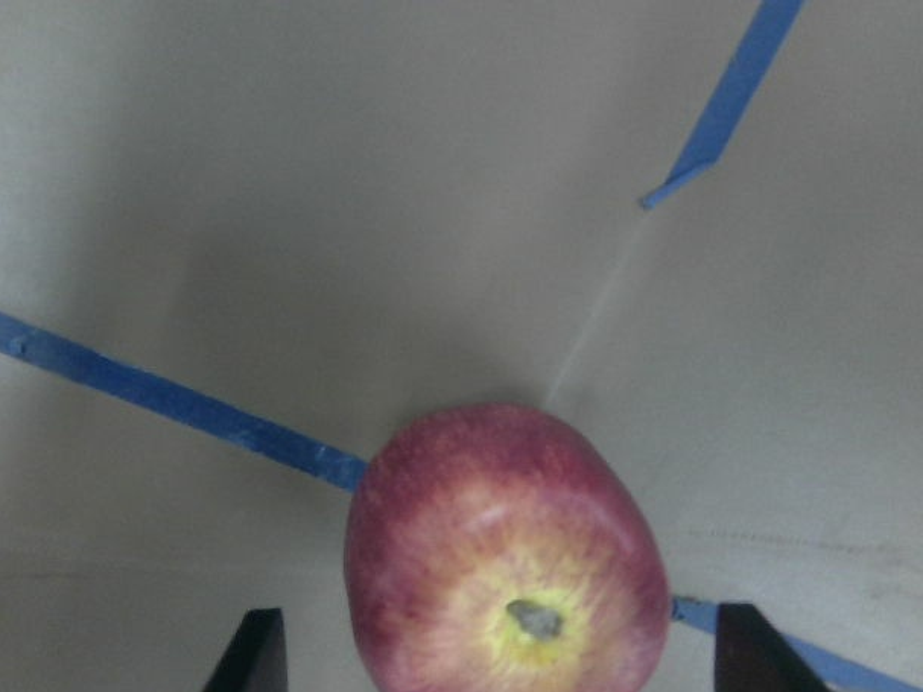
### the apple near (505, 577) less than 6 centimeters from the end effector fingertips
[1] Yes
[2] No
1

